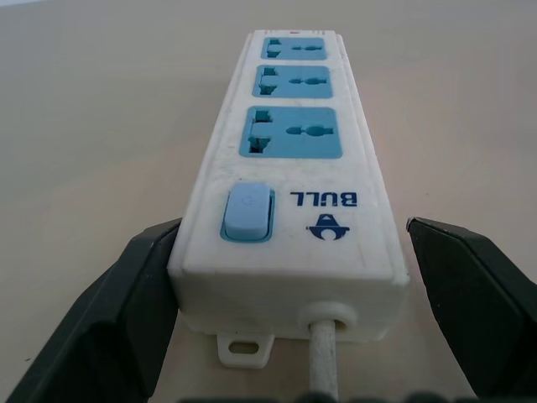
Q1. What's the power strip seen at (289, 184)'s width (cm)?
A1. The power strip seen at (289, 184): about 5.7 centimetres.

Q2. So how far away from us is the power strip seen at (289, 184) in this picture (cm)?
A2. Approximately 9.0 centimetres.

